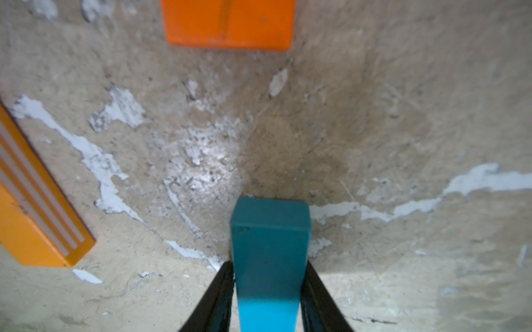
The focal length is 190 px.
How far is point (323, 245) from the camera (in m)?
0.087
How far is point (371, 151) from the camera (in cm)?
6.5
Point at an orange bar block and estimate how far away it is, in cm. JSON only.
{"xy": [45, 235], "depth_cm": 7.8}
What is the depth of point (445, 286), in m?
0.093
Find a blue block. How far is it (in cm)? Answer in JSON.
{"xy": [270, 224], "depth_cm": 6.7}
